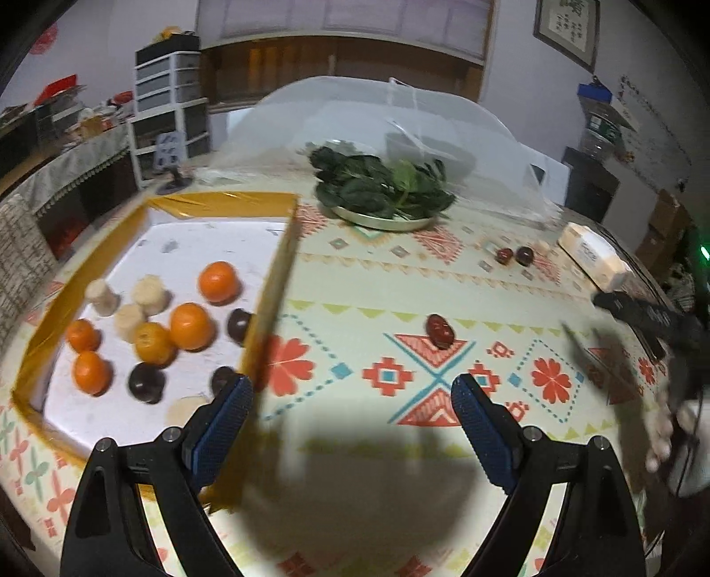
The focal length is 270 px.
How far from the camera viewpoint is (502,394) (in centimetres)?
18.9

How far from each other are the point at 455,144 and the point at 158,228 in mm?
533

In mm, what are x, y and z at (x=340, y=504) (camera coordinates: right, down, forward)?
(-7, 119, 128)

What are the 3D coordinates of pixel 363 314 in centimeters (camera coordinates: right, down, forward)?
(1.0, 1.1, 23.7)

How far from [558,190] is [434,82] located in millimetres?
870

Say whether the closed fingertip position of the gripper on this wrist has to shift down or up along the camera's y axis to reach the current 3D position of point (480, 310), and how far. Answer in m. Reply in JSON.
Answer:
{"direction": "up", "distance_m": 0.025}

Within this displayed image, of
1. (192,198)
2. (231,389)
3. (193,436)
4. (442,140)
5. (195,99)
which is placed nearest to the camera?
(193,436)

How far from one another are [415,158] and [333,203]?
0.189 meters

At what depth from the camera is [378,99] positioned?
1.438 ft

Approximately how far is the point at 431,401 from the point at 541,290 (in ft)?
0.787

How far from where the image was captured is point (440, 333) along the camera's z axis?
210 millimetres

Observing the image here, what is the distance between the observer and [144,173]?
107.3 centimetres

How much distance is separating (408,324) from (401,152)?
1.111ft

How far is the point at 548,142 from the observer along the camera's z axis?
110.5 centimetres

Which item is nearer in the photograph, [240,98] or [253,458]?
[253,458]

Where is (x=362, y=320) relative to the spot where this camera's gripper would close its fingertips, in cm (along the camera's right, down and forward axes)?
(0.9, -1.9, 10.1)

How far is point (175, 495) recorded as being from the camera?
4.3 centimetres

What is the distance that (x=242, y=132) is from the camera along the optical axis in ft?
1.343

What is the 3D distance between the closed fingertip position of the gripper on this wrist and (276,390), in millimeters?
75

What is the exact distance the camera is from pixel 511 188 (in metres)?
0.423

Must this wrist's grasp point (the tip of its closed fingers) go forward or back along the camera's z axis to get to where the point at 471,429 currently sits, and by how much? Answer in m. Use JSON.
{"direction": "back", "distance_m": 0.043}

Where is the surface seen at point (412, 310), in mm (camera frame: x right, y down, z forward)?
(55, 9, 246)

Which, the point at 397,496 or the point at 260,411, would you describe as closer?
the point at 397,496

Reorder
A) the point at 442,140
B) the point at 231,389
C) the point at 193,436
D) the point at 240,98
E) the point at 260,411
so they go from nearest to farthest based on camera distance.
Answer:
the point at 193,436
the point at 231,389
the point at 260,411
the point at 442,140
the point at 240,98

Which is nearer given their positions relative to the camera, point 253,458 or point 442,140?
point 253,458

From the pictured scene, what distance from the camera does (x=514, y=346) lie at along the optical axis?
0.226 m

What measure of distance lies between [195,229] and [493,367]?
0.366m
